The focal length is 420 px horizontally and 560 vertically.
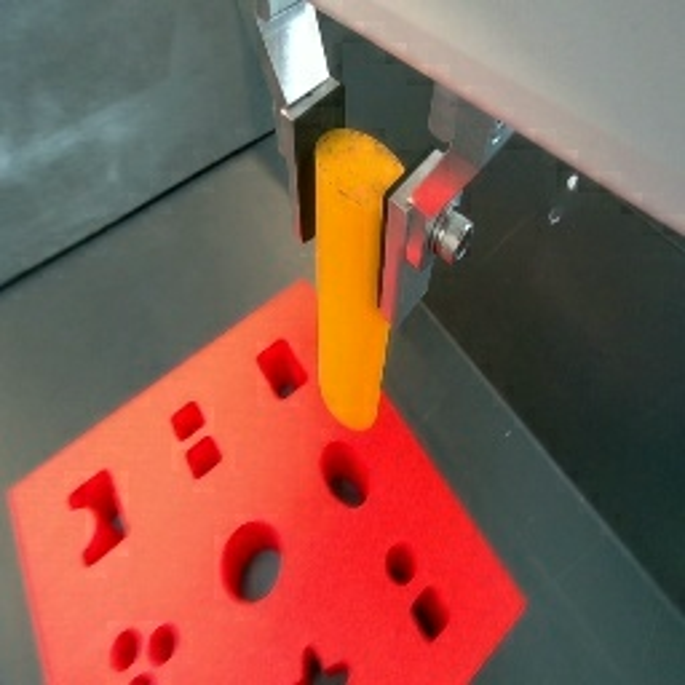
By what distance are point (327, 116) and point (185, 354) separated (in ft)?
0.89

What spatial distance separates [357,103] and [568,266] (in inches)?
8.66

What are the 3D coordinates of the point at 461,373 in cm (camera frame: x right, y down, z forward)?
(10.8, 2.0, 35.7)

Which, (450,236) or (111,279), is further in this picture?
(111,279)

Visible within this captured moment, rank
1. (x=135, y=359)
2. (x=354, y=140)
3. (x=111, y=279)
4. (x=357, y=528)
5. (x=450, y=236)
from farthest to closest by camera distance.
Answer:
(x=111, y=279) → (x=135, y=359) → (x=357, y=528) → (x=354, y=140) → (x=450, y=236)

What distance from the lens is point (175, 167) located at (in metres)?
0.46

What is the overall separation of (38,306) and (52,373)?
6.6 centimetres

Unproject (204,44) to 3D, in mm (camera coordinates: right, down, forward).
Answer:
(-147, -254, 469)

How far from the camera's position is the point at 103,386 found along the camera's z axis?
358mm

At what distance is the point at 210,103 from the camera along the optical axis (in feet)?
1.55

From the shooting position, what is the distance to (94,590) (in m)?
0.24

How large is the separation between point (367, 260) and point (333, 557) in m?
0.16

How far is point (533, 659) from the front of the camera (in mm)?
264

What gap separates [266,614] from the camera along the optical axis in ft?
0.77

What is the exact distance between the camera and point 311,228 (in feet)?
0.53

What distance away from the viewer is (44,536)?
0.832ft

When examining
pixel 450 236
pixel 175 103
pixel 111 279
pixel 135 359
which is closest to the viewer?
pixel 450 236

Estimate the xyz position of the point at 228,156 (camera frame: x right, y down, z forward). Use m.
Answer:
(-0.124, -0.163, 0.485)

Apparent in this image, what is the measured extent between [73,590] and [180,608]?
0.07m

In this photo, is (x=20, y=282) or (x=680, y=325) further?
(x=20, y=282)

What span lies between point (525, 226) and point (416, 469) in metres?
0.15

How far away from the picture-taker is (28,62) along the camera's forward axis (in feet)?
1.34

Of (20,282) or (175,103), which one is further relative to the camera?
(175,103)
